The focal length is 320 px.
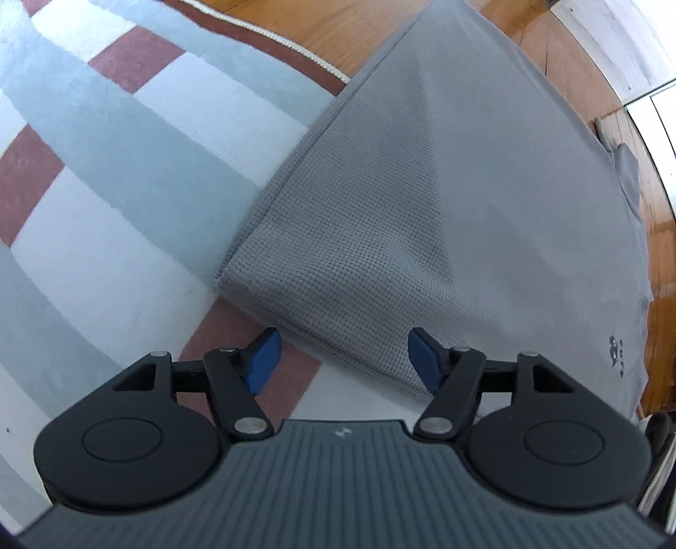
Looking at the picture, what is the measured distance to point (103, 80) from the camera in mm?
130

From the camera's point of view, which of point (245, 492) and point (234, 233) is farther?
point (234, 233)

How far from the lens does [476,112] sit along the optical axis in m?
0.22

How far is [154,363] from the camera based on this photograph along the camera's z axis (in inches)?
3.27

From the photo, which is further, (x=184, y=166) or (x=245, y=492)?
(x=184, y=166)

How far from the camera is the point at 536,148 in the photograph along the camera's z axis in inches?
9.70

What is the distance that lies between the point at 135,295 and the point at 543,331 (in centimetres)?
27.5

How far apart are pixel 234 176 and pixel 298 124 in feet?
0.17

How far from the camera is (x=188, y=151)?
0.15 meters

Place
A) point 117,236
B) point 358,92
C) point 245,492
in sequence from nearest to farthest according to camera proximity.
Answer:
point 245,492 < point 117,236 < point 358,92

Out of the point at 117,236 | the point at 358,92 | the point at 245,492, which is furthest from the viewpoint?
the point at 358,92

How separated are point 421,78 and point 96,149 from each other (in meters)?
0.23

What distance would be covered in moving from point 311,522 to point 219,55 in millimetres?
233

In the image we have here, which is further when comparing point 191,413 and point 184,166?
point 184,166

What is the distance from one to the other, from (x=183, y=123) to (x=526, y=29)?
1.948 feet

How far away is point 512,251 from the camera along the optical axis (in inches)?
8.06

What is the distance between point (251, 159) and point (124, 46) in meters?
0.14

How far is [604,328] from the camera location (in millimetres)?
257

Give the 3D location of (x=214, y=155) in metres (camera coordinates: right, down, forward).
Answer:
(-0.068, -0.061, 0.153)

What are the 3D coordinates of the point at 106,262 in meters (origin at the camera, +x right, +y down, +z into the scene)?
(-0.115, -0.004, 0.124)

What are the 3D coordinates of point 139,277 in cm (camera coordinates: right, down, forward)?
(-9.6, 0.4, 13.0)

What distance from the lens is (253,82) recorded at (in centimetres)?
16.8

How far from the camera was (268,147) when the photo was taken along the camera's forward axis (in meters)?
0.17
